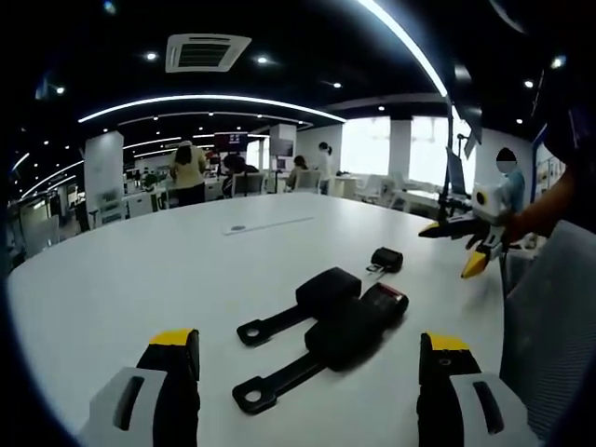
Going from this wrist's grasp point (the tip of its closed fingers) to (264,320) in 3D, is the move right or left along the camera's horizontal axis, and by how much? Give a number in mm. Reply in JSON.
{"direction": "left", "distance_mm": 51}

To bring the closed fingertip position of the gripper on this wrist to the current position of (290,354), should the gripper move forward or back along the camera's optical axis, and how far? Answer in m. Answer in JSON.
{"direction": "forward", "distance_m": 0.054}

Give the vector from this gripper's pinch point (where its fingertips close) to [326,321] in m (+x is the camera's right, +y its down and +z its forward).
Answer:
(0.015, 0.022, 0.063)

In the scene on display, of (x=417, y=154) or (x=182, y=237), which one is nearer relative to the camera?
(x=182, y=237)

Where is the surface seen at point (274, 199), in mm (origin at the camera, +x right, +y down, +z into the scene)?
(-162, -186, 940)

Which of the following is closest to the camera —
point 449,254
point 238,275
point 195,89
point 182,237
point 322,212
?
point 238,275

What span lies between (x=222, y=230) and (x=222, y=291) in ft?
0.952

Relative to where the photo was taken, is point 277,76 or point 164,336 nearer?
point 164,336

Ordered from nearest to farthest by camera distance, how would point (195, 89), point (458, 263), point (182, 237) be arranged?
point (458, 263) → point (182, 237) → point (195, 89)

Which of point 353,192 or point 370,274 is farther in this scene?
point 353,192

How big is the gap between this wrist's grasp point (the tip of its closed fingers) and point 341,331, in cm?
6.2

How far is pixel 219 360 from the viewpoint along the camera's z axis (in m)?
0.152

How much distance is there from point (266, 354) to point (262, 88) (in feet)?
15.089

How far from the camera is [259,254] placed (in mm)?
377

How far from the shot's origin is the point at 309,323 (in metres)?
0.213

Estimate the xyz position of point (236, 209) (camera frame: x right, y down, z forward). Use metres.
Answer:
(-0.288, -0.117, 0.756)

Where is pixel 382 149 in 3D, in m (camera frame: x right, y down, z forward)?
(1.718, -2.035, 3.986)

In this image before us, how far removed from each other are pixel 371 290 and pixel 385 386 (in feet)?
0.407

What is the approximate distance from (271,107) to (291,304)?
5480mm

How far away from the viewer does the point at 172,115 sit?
3493 mm

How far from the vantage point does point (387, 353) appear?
0.546ft

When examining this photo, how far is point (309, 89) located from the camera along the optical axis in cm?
341.1

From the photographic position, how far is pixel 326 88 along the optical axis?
3309 mm

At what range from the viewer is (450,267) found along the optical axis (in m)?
0.330

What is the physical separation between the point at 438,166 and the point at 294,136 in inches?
163.17

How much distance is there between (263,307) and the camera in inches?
9.26

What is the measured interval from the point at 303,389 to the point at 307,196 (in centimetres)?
99.1
